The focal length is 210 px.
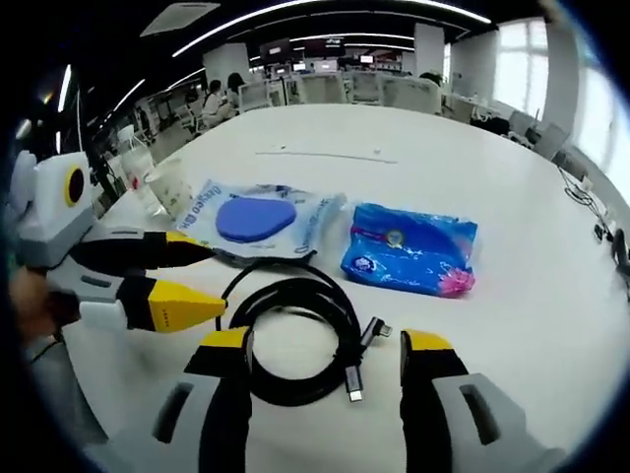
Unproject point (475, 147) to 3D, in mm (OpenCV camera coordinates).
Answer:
(439, -268, 435)

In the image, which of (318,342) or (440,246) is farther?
(440,246)

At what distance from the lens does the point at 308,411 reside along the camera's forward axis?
110mm

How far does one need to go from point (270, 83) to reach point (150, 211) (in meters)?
3.239

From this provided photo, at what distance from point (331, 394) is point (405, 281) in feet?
0.376

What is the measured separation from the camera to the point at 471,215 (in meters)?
0.239

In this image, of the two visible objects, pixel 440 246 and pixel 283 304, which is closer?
pixel 283 304

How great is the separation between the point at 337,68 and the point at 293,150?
3.192m

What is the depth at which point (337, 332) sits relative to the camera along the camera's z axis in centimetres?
14.9

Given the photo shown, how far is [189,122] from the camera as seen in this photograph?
3194 mm

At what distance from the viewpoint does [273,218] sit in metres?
0.233

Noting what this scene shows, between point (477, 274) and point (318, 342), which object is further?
point (477, 274)

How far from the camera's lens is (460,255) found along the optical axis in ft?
0.567

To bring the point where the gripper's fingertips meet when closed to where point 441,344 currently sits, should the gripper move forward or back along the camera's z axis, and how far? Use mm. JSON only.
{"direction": "back", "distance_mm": 53}

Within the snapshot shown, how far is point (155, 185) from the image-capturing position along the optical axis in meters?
0.216

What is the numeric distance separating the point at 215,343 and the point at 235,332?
0.014 meters

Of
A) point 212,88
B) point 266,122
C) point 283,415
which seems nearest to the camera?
point 283,415

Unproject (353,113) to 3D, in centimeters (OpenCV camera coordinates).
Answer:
(10.6, -44.5, 62.9)

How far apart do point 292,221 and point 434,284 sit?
0.164 m

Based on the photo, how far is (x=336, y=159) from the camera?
1.179ft

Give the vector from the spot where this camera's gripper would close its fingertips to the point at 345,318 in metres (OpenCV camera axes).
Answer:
(0.004, 0.003, 0.019)

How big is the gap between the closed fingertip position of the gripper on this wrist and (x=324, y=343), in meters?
0.034

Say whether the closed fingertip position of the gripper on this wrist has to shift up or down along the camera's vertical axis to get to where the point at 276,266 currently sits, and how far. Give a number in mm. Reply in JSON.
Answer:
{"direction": "up", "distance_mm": 29}

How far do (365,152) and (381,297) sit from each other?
0.997 feet

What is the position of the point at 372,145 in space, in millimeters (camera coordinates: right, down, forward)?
(105, -204, 404)

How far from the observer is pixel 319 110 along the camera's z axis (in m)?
0.684

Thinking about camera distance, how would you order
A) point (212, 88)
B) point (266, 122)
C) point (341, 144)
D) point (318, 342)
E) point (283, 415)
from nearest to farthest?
point (283, 415)
point (318, 342)
point (341, 144)
point (266, 122)
point (212, 88)
